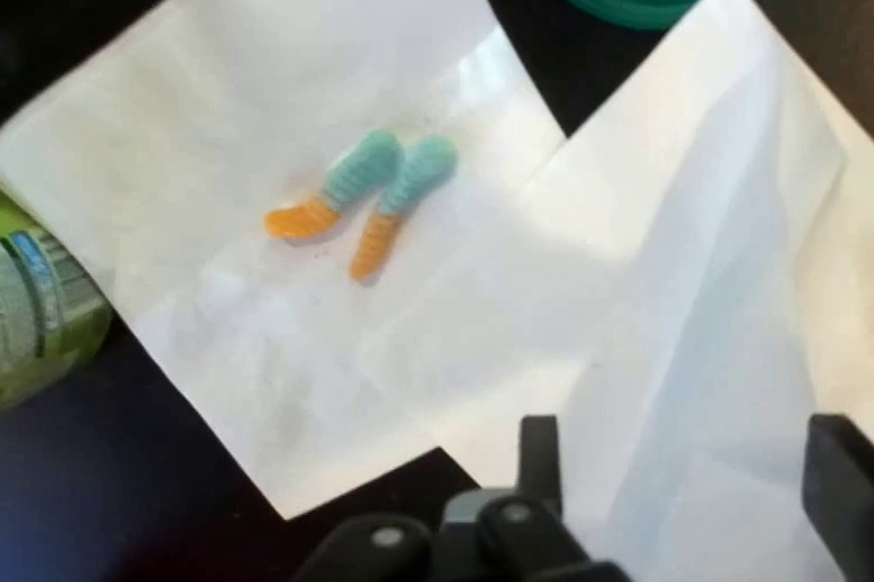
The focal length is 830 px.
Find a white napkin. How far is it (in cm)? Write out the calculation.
Position in the image: (685, 285)
Endpoints: (268, 496), (791, 53)
Apparent size = sqrt((791 - 268)^2 + (496 - 53)^2) = 685 px
Real size ≈ 23.7 cm
Distance = focal length * real size / apparent size = 830 * 23.7 / 685 = 28.7 cm
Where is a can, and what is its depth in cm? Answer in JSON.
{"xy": [36, 314], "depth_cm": 26.0}
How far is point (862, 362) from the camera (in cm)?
26.5
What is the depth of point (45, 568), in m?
0.353
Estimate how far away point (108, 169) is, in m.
0.279
